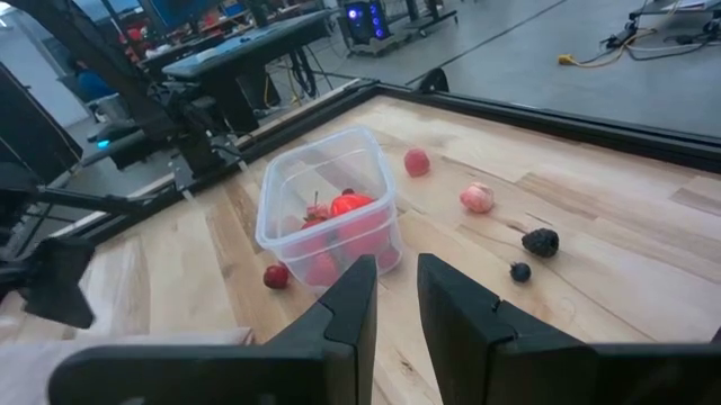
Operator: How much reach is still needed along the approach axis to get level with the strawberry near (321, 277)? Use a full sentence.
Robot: The approach depth from the fingertips to the strawberry near (321, 277) is about 18.4 centimetres.
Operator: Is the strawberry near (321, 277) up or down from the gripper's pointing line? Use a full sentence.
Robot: To aim directly at the strawberry near (321, 277), the end effector must shift, in its own frame, down.
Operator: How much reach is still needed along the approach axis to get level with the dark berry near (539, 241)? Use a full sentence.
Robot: The approach depth from the fingertips to the dark berry near (539, 241) is about 16.7 centimetres.
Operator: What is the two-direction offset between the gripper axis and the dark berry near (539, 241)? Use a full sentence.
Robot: In gripper coordinates, pointing the fingers straight at the dark berry near (539, 241) calls for a shift of 13.1 centimetres to the right and 7.5 centimetres down.
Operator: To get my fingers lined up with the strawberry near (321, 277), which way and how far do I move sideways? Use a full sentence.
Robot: The left/right displacement of the strawberry near (321, 277) relative to the tool tip is 4.6 centimetres to the left.
